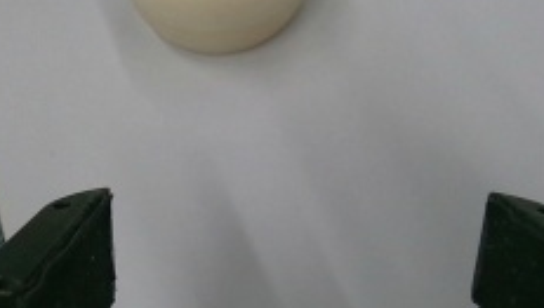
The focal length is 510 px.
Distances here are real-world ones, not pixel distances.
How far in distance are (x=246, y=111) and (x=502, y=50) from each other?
8.7 centimetres

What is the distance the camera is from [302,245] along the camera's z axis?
0.149 meters

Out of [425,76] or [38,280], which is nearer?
[38,280]

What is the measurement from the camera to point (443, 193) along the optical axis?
0.154m

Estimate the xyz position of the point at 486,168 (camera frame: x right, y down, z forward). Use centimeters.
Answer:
(6.4, 0.4, 15.7)

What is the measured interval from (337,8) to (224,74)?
47 mm

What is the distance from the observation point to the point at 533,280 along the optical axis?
81 mm

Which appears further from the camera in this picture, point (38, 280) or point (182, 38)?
point (182, 38)

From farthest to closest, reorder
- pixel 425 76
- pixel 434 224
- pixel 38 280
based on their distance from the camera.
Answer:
pixel 425 76 > pixel 434 224 > pixel 38 280

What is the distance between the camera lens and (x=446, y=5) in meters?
0.183

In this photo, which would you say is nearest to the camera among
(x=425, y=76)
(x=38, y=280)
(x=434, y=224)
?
(x=38, y=280)

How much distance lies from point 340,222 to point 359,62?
57 mm

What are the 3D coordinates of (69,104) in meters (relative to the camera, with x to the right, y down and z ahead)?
(-0.069, -0.017, 0.173)

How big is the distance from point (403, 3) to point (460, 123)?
49 millimetres

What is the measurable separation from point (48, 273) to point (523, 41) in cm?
16.6

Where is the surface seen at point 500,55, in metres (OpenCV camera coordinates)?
(0.075, -0.032, 0.173)

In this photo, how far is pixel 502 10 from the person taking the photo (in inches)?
7.12

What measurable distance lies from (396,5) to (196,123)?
81mm

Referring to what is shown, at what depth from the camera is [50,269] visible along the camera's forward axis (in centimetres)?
6.8

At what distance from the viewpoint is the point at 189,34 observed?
0.171 m

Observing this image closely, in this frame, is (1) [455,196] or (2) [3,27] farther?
(2) [3,27]

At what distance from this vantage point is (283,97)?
170mm

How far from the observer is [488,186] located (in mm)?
154
